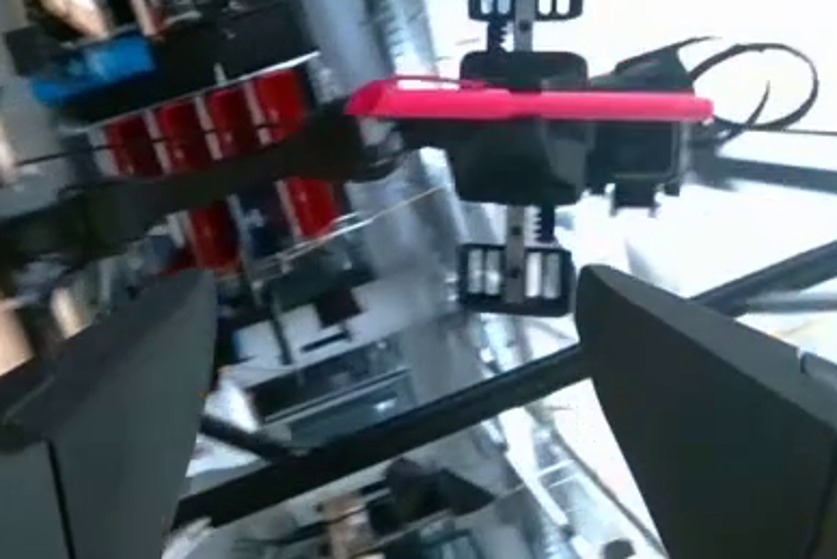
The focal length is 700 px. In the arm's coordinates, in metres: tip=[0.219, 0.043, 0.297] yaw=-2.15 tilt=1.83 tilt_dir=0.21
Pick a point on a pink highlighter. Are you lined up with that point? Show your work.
Pink highlighter: at (529, 102)
Spot straight below the gripper: left of the image
Offset right in the image ≈ -0.092 m (as if seen from straight overhead; perspective puts the point's pixel right of the landing spot)
Offset up in the image ≈ 0.130 m
Image right, in the arm's axes = (cos(yaw), sin(yaw)) = (cos(-2.15), sin(-2.15)) = (-0.547, -0.837)
Image up, in the arm's axes = (-sin(yaw), cos(yaw)) = (0.837, -0.547)
Move = offset right × image right + offset up × image up = -0.092 × (-0.547, -0.837) + 0.130 × (0.837, -0.547) = (0.159, 0.006) m
New position = tip + move = (0.219, 0.043) + (0.159, 0.006) = (0.378, 0.049) m
Length of the move = √(0.159² + 0.006²) = 0.159 m
Lined up (within 0.02 m)? 0.159 ≥ 0.02, so no
